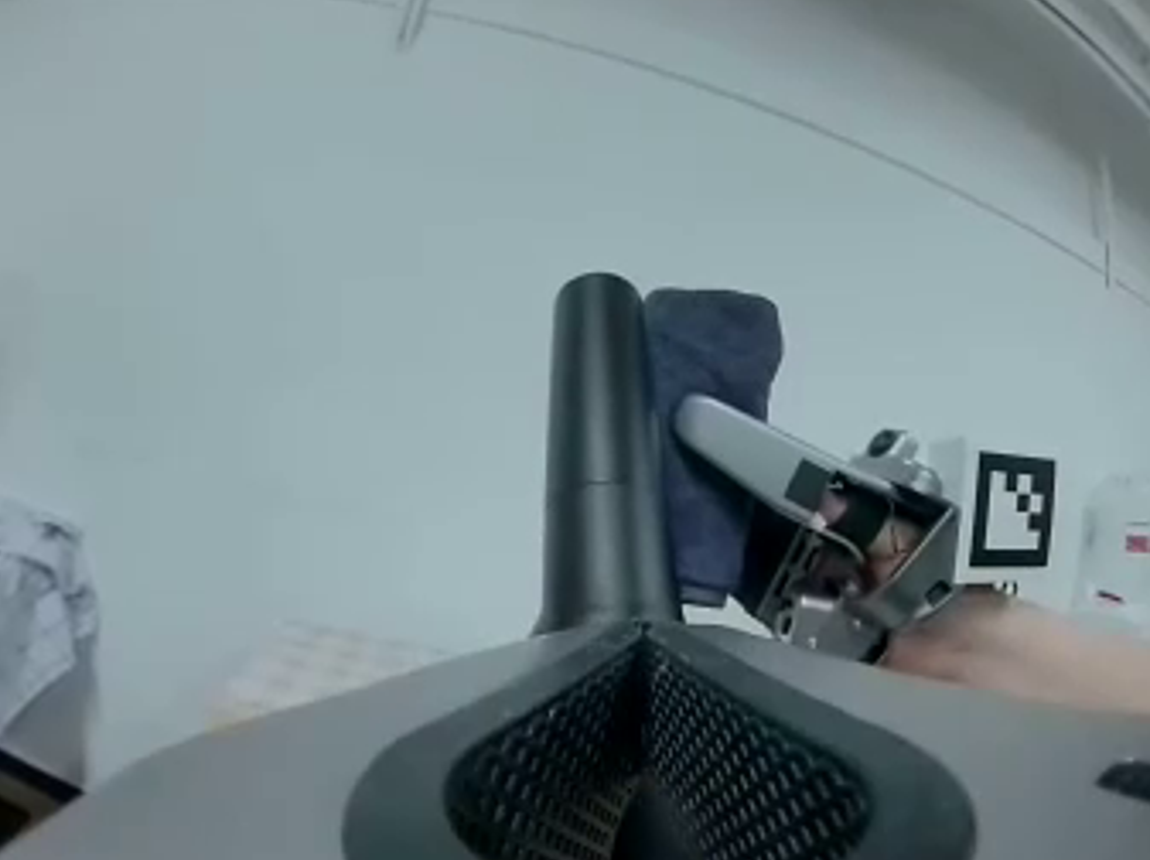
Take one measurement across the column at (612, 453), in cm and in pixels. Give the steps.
Physical span ≈ 3.7 cm
Opposite edges: (547, 453), (656, 453)
Span in pixels = 656 - 547 = 109 px
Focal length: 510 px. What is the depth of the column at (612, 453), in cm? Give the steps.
Distance = focal length × physical span / span in pixels = 510 × 3.7 / 109 = 17.3 cm
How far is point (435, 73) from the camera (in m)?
1.081
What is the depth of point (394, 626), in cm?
92.0
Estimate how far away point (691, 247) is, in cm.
119.6
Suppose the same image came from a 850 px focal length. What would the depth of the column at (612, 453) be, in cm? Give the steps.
Distance = focal length × physical span / span in pixels = 850 × 3.7 / 109 = 28.9 cm
